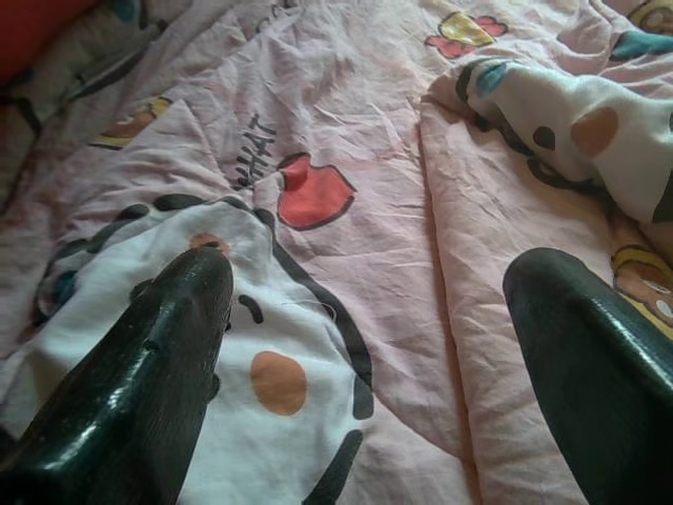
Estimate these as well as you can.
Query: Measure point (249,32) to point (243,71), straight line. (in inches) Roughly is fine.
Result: Around 4 inches.
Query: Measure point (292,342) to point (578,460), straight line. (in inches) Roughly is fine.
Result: Around 7 inches.
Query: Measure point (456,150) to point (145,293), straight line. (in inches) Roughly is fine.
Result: Around 11 inches.
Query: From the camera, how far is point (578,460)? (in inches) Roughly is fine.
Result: I'd estimate 3 inches.
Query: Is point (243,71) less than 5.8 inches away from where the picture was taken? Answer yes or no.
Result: no
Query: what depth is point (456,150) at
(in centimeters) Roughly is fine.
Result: About 31 centimeters from the camera.
